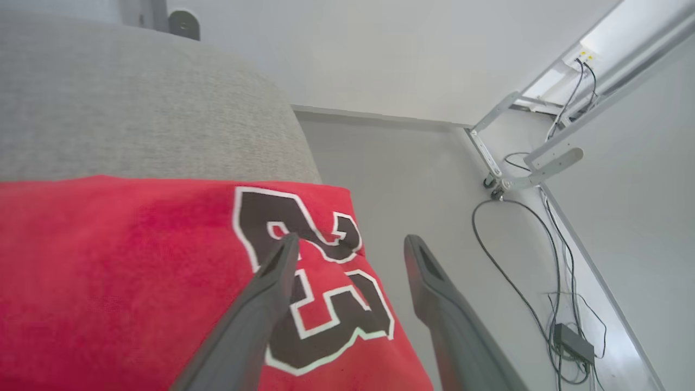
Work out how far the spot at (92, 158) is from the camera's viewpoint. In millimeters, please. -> 162
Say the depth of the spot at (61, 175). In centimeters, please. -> 15.0
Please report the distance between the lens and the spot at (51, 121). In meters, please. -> 0.161
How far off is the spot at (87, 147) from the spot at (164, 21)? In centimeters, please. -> 35.9
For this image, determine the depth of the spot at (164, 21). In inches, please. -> 15.9
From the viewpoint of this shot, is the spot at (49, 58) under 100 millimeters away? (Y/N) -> N
